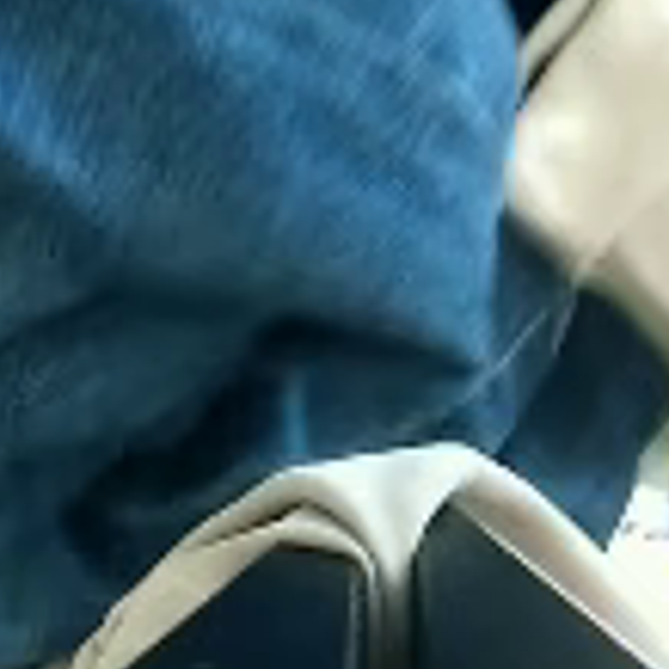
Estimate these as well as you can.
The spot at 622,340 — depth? 37.7 centimeters from the camera.
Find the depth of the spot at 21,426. 23.2 centimeters.
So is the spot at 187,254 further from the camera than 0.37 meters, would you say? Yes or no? no
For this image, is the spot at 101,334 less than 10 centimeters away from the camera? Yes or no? no
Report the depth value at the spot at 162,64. Maybe 22.0 centimeters.
